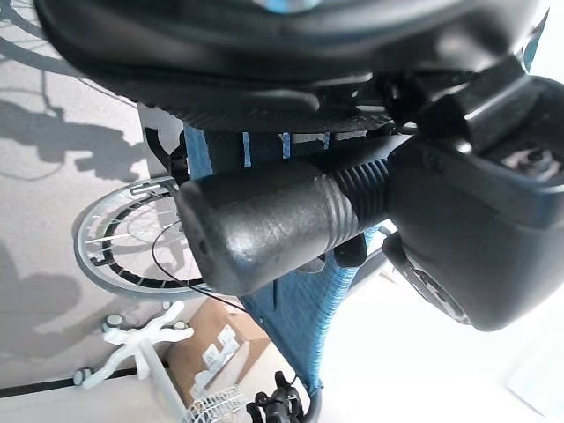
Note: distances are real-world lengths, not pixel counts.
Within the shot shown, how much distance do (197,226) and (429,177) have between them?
6.9cm

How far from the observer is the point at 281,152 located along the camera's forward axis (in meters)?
0.11

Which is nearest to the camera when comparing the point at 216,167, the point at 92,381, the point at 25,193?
the point at 216,167

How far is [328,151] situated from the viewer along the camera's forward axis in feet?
0.32

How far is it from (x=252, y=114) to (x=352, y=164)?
0.04 m

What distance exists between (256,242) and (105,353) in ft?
5.31

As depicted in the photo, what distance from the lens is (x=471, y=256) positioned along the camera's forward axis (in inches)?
2.61

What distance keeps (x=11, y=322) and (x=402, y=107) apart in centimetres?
136.9

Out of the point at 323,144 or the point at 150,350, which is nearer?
the point at 323,144

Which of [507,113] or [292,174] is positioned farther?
[292,174]

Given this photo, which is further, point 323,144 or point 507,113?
point 323,144

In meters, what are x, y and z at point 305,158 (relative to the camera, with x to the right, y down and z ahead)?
(0.004, -0.022, 0.092)

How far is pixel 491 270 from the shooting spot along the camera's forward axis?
64mm

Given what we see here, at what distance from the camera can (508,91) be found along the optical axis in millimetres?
58

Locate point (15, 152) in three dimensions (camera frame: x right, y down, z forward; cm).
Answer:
(-73.5, -17.7, 68.8)

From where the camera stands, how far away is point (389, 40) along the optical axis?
0.05 m

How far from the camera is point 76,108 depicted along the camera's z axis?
2.407 feet

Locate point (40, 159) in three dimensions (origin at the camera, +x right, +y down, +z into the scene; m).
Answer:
(-0.710, -0.171, 0.737)

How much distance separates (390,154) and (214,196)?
0.190 ft

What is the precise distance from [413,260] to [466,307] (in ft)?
0.06

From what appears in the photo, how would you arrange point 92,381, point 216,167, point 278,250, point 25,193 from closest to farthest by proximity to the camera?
point 278,250, point 216,167, point 25,193, point 92,381

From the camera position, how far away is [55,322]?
1.02 meters

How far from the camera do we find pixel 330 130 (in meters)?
0.08
